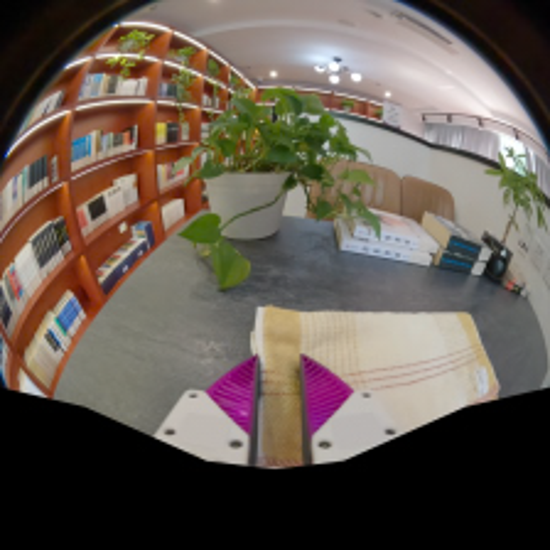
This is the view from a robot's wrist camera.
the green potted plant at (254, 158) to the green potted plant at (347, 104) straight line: 4820 millimeters.
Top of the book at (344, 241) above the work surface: 28 millimeters.
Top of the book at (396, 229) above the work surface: 50 millimeters.
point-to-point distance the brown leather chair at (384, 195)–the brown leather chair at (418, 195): 258 millimeters.
